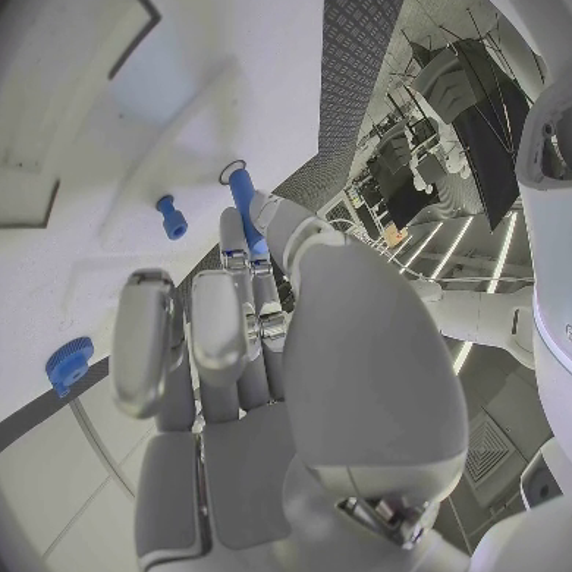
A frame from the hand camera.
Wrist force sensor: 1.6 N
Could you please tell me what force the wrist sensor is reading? 1.6 N
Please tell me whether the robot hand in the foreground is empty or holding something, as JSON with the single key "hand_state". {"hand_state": "holding something"}
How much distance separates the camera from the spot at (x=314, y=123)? 0.163 m
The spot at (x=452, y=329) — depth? 0.322 m
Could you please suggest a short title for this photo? Robot hand at work
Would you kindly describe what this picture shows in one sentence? A grey robotic hand grips a blue cylindrical part beside a white surface with other blue parts on it, with a workspace visible in the background.
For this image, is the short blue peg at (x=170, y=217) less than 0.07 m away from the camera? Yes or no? no
